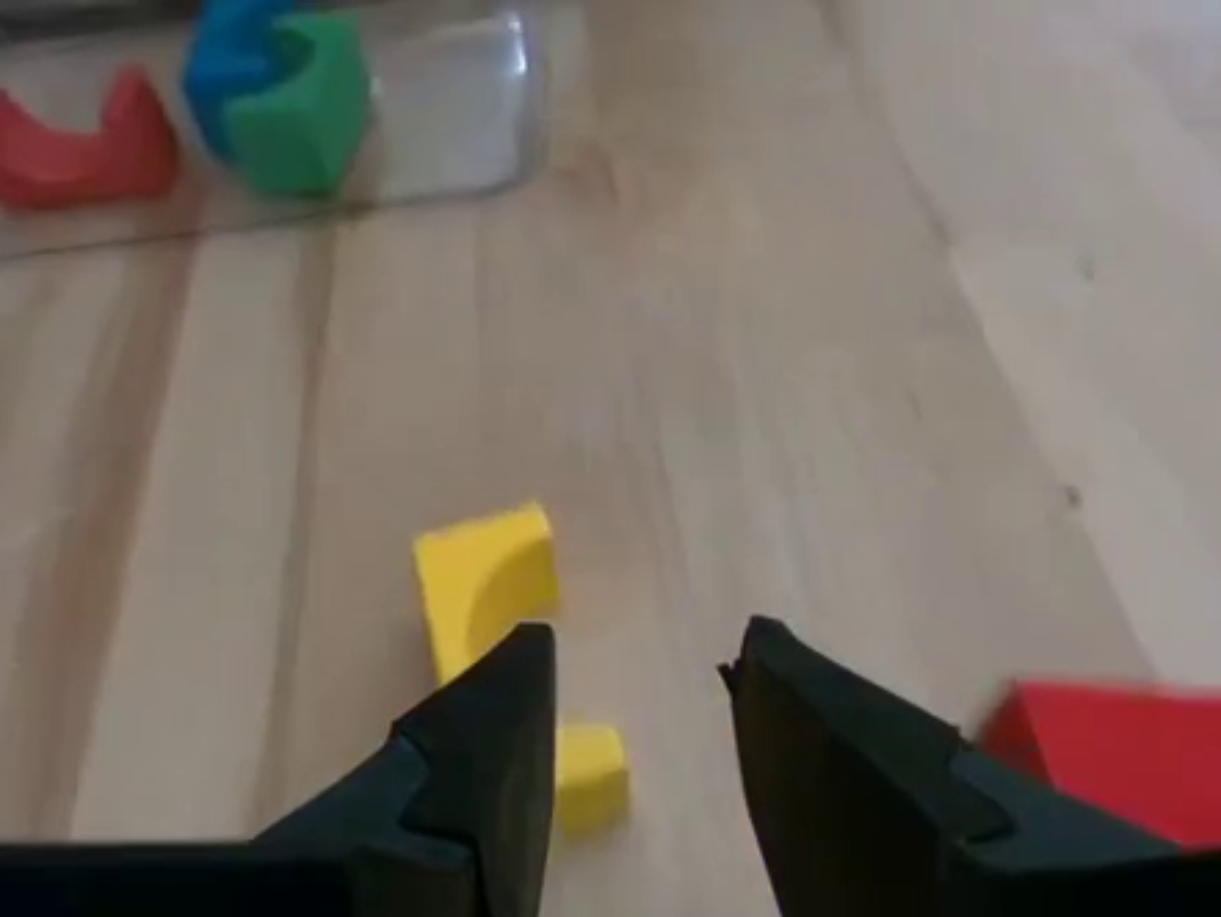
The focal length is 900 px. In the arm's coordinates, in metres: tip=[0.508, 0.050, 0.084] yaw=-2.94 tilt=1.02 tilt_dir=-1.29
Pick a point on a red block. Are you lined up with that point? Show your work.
Red block: pixel (45, 167)
Spot straight below the gripper: (686, 856)
Gap right in the picture ≈ -0.204 m
Gap up in the picture ≈ 0.231 m
Picture right, in the arm's axes = (cos(yaw), sin(yaw)) = (cos(-2.94), sin(-2.94)) = (-0.980, -0.200)
Picture up, in the arm's axes = (-sin(yaw), cos(yaw)) = (0.200, -0.980)
Move = gap right · picture right + gap up · picture up = -0.204 · (-0.980, -0.200) + 0.231 · (0.200, -0.980) = (0.246, -0.186) m
Goal = tip + move = (0.508, 0.050) + (0.246, -0.186) = (0.754, -0.136) m
Length of the move = √(0.246² + (-0.186)²) = 0.308 m
Lined up (within 0.02 m)? 0.308 ≥ 0.02, so no
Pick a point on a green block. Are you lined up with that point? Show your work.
Green block: pixel (296, 125)
Spot straight below the gripper: (686, 856)
Gap right in the picture ≈ -0.107 m
Gap up in the picture ≈ 0.221 m
Picture right, in the arm's axes = (cos(yaw), sin(yaw)) = (cos(-2.94), sin(-2.94)) = (-0.980, -0.200)
Picture up, in the arm's axes = (-sin(yaw), cos(yaw)) = (0.200, -0.980)
Move = gap right · picture right + gap up · picture up = -0.107 · (-0.980, -0.200) + 0.221 · (0.200, -0.980) = (0.149, -0.195) m
Goal = tip + move = (0.508, 0.050) + (0.149, -0.195) = (0.657, -0.145) m
Length of the move = √(0.149² + (-0.195)²) = 0.245 m
Lined up (within 0.02 m)? 0.245 ≥ 0.02, so no
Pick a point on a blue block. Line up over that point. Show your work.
Blue block: pixel (236, 67)
Spot straight below the gripper: (686, 856)
Gap right in the picture ≈ -0.130 m
Gap up in the picture ≈ 0.247 m
Picture right, in the arm's axes = (cos(yaw), sin(yaw)) = (cos(-2.94), sin(-2.94)) = (-0.980, -0.200)
Picture up, in the arm's axes = (-sin(yaw), cos(yaw)) = (0.200, -0.980)
Move = gap right · picture right + gap up · picture up = -0.130 · (-0.980, -0.200) + 0.247 · (0.200, -0.980) = (0.177, -0.216) m
Goal = tip + move = (0.508, 0.050) + (0.177, -0.216) = (0.685, -0.166) m
Length of the move = √(0.177² + (-0.216)²) = 0.279 m
Lined up to begin with (within 0.02 m)? 0.279 ≥ 0.02, so no
